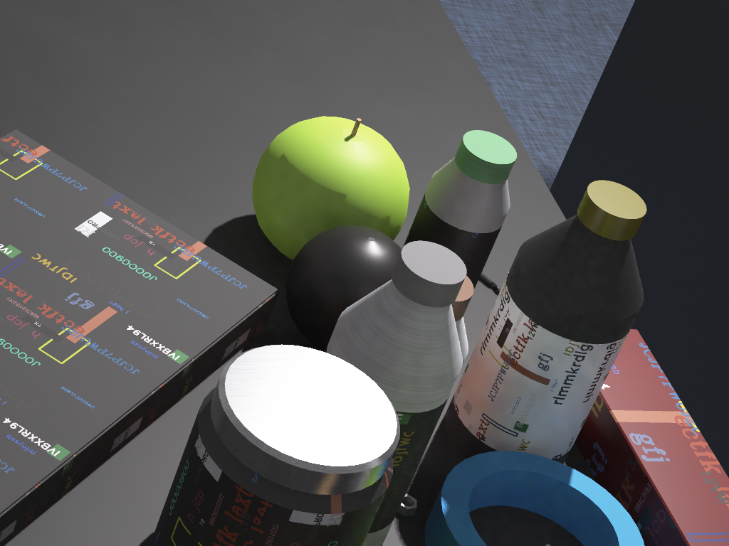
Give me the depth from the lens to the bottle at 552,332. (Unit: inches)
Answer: 41.9 inches, roughly.
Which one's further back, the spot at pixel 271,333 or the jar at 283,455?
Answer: The spot at pixel 271,333, it's more distant.
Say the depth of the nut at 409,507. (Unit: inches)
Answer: The depth is 42.0 inches.
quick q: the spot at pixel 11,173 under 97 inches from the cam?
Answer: Yes.
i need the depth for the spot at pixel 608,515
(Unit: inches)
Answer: Looks like 42.4 inches.
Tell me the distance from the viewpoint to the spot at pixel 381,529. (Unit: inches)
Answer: Looks like 40.6 inches.
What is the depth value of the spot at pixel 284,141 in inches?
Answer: It's about 46.3 inches away.
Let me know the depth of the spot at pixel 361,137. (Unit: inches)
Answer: The depth is 46.3 inches.
